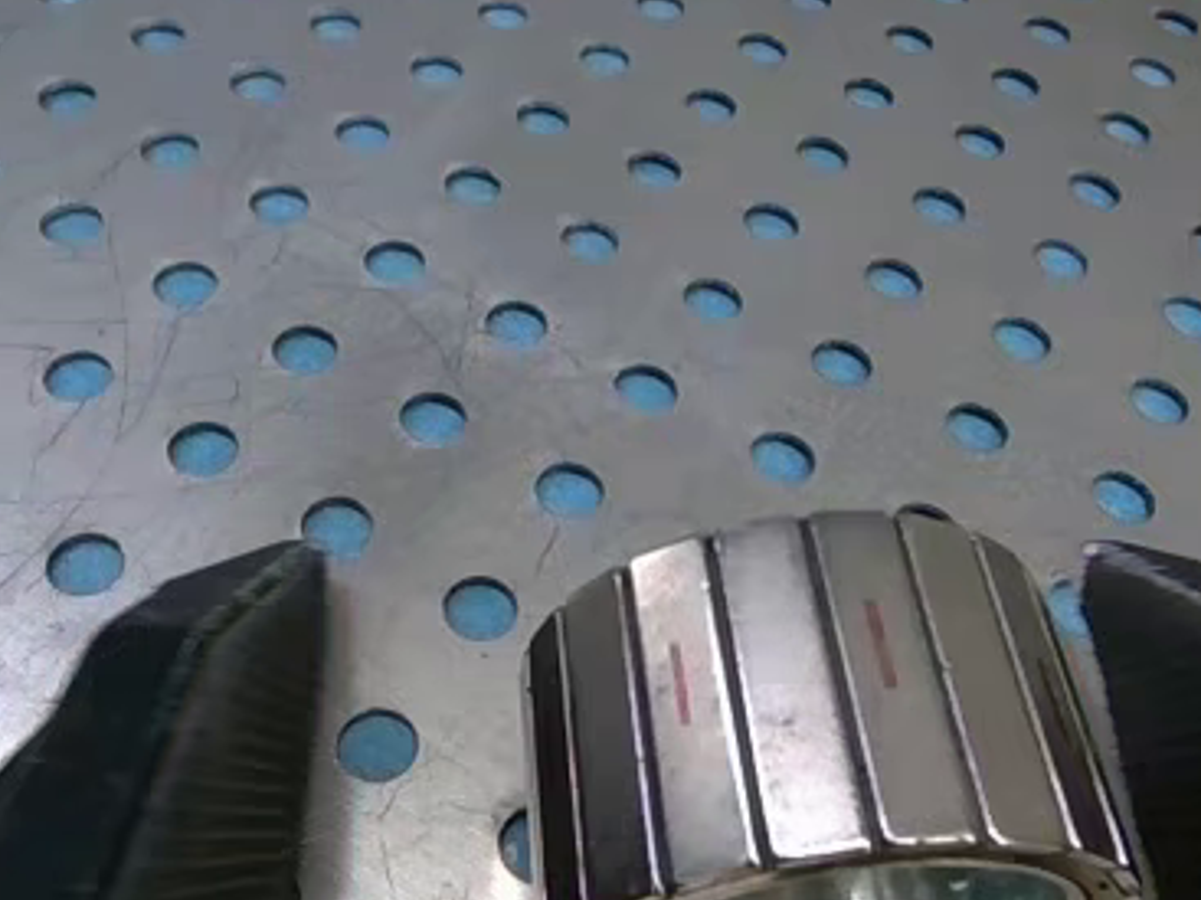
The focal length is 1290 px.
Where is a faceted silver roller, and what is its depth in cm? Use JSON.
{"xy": [819, 793], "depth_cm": 7.6}
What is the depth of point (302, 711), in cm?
9.8
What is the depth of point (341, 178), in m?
0.143
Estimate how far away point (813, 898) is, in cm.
7.8
